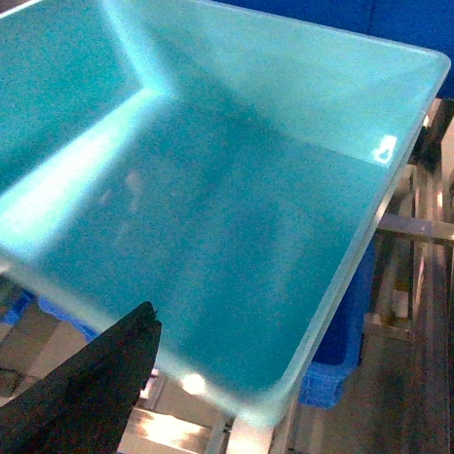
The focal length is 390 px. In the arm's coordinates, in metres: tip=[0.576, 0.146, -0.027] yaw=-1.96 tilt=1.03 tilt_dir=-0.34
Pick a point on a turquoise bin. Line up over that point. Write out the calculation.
Turquoise bin: at (192, 156)
Going straight down, the gripper lands at: (318, 355)
Error right in the picture ≈ -0.116 m
Error up in the picture ≈ 0.210 m
Picture right, in the arm's axes = (cos(yaw), sin(yaw)) = (cos(-1.96), sin(-1.96)) = (-0.379, -0.925)
Picture up, in the arm's axes = (-sin(yaw), cos(yaw)) = (0.925, -0.379)
Move = error right * picture right + error up * picture up = -0.116 * (-0.379, -0.925) + 0.210 * (0.925, -0.379) = (0.238, 0.028) m
Goal = tip + move = (0.576, 0.146) + (0.238, 0.028) = (0.814, 0.174) m
Distance to move = sqrt(0.238^2 + 0.028^2) = 0.240 m
Lined up to begin with (within 0.02 m)? 0.240 >= 0.02, so no
